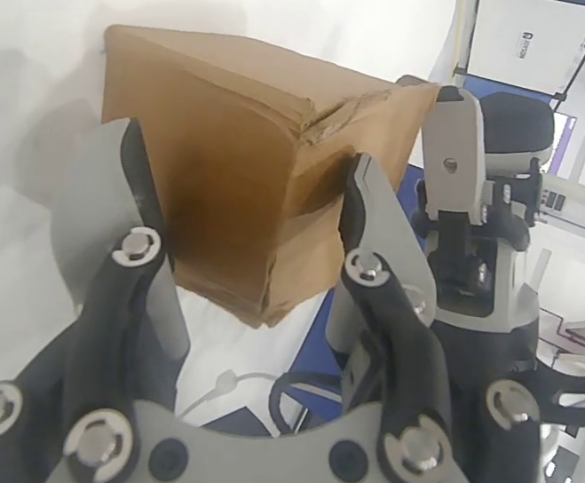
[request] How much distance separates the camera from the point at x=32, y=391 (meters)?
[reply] 0.070 meters
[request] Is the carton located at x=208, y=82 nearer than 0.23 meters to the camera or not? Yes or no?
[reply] yes
